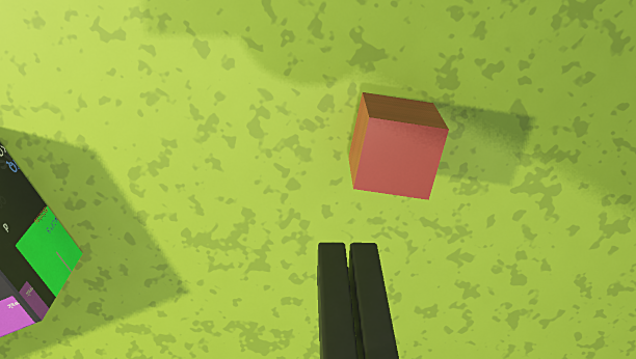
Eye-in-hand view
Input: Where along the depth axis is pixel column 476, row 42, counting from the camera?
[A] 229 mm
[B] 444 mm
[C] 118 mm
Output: A
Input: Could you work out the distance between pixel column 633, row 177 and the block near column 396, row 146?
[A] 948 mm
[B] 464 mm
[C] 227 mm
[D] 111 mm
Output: D
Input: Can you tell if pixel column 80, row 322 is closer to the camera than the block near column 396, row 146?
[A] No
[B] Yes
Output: A
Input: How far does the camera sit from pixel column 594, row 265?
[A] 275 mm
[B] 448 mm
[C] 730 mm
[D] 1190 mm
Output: A
